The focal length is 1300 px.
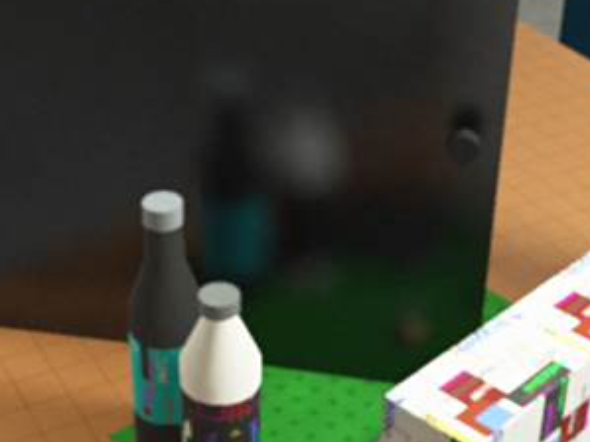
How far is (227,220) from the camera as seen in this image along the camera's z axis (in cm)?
110.2

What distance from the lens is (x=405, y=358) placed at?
114.1 centimetres

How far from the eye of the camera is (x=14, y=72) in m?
1.074

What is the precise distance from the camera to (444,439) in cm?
66.3

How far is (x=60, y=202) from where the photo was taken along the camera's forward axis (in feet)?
3.723

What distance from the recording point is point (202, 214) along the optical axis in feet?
3.622

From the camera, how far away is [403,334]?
112.9cm

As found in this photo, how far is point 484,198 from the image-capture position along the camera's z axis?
3.428 feet

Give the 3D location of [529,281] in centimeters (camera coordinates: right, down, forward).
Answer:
(23.4, 6.0, 130.9)

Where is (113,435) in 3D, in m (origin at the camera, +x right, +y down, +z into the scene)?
(-0.153, 0.180, 1.096)

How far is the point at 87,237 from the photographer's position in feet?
3.772

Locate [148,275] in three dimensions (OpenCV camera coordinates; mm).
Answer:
(-112, 41, 992)
